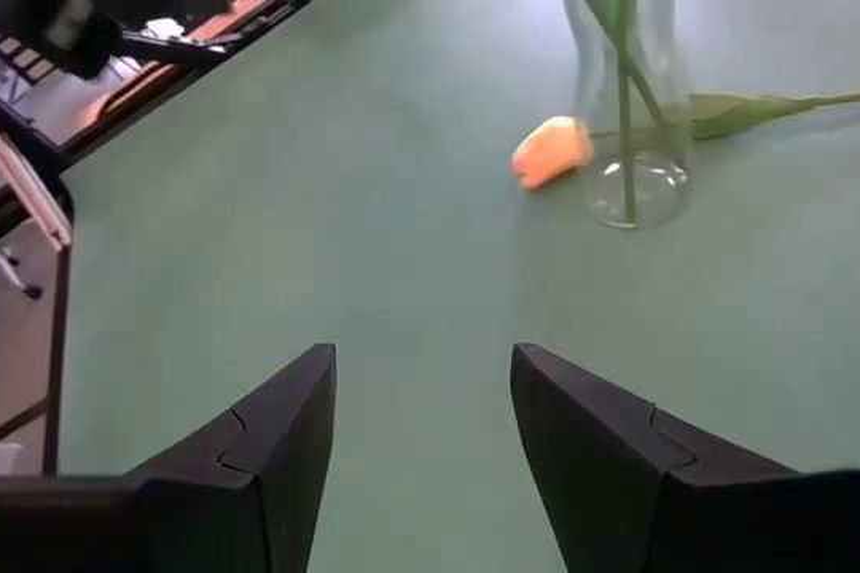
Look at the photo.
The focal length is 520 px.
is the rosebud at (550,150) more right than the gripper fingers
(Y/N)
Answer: Y
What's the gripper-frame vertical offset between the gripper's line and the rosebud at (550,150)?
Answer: 2.3cm up
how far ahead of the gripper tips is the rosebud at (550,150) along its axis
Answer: about 20.8cm
